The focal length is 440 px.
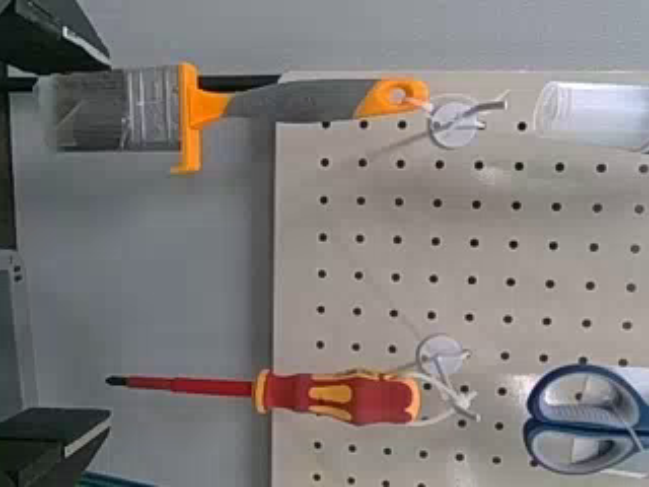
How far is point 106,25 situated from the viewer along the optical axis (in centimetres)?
38.3

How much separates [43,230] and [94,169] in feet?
0.255

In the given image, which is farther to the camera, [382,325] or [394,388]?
[382,325]

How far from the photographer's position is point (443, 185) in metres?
0.334

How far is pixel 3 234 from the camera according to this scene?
0.413 metres

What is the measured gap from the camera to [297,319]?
35.7cm

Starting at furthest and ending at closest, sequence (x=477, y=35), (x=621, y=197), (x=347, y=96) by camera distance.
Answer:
(x=477, y=35) → (x=621, y=197) → (x=347, y=96)

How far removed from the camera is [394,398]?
25.4cm

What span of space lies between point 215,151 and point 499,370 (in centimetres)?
29.5

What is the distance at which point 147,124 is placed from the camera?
0.264 meters

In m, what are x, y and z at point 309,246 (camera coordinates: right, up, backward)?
(-0.012, -0.002, -0.350)

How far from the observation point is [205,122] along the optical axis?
26.6 cm

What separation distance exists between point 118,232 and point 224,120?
141 millimetres

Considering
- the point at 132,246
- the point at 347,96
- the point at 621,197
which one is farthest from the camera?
the point at 132,246

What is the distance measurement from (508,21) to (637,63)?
10.4cm

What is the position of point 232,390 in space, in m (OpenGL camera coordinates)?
(-0.058, -0.092, -0.274)

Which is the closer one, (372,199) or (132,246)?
(372,199)

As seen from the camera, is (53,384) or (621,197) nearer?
(621,197)

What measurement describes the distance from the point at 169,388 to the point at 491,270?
244 mm

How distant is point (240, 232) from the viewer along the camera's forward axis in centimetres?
38.6

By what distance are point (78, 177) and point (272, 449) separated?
298 mm

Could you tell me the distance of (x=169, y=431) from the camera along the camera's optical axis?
0.415 meters

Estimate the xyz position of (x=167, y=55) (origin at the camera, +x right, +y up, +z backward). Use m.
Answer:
(-0.135, 0.162, -0.380)
